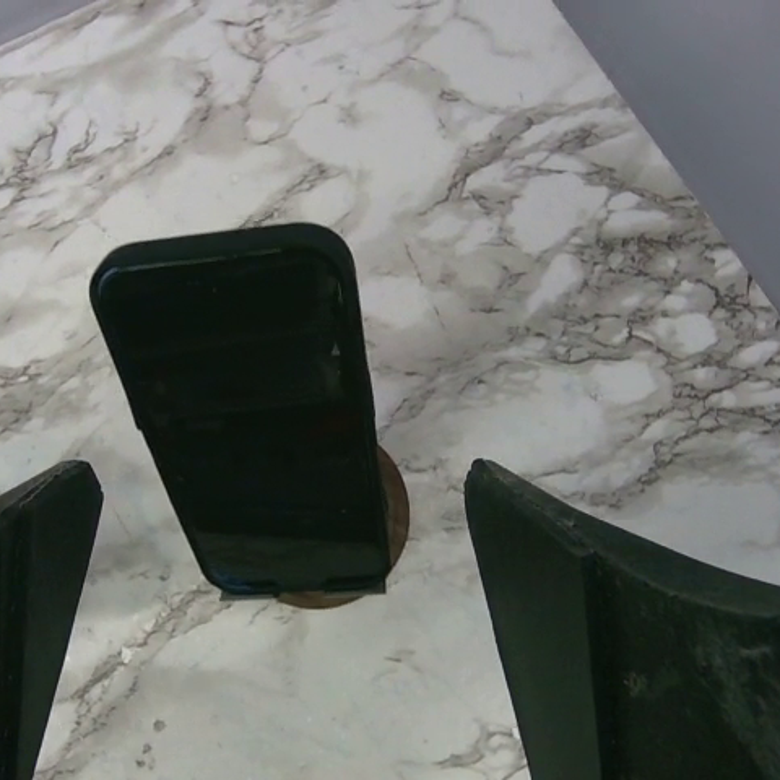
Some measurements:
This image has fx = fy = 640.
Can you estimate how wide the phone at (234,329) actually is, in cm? 7.5
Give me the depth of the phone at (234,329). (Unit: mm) 181
